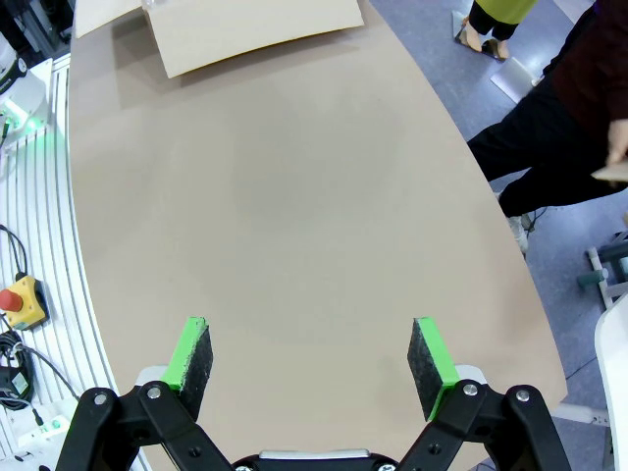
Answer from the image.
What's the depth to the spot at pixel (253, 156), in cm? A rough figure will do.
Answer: Approximately 47 centimetres.
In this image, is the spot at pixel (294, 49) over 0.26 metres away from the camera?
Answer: yep
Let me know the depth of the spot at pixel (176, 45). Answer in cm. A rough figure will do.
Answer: 44 centimetres or so.
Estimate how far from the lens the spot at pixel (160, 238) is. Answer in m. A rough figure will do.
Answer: The spot at pixel (160, 238) sits about 0.44 metres away.
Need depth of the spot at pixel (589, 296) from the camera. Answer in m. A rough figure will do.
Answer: The camera is 1.35 metres from the spot at pixel (589, 296).
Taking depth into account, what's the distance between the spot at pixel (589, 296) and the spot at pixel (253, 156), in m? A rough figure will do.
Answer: 1.72 metres or so.
